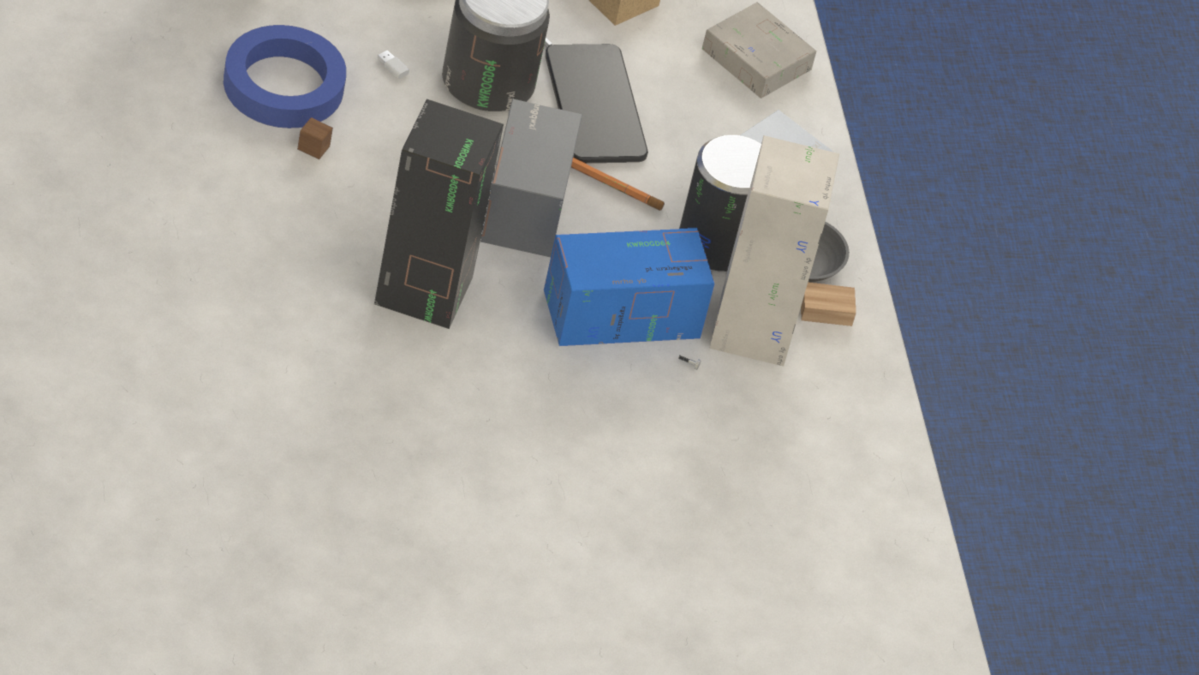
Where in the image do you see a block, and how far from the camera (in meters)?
[828, 304], 3.828 meters

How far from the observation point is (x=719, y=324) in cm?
376.7

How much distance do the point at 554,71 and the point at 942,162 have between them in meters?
1.343

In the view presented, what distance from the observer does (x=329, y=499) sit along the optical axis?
3.601m

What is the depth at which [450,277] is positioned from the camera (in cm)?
371.0

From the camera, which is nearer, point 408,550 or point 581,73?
point 408,550

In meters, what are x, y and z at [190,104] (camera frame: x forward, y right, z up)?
(3.895, -0.376, 0.214)

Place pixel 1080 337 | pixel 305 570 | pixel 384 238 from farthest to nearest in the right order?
pixel 1080 337 > pixel 384 238 > pixel 305 570

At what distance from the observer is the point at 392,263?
12.201 feet

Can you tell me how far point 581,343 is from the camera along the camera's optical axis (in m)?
3.766

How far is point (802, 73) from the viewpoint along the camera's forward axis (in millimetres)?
4052

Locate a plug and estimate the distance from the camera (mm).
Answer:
[393, 64], 3963 mm

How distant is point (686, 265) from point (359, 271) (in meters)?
0.294

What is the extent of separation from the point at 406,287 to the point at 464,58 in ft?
0.918

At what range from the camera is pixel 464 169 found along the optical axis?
11.864 feet

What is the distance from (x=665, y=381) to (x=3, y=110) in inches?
25.80

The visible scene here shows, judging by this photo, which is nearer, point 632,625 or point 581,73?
point 632,625

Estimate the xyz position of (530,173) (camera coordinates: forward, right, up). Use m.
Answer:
(3.796, -0.062, 0.147)

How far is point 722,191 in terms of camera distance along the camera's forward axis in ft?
12.405
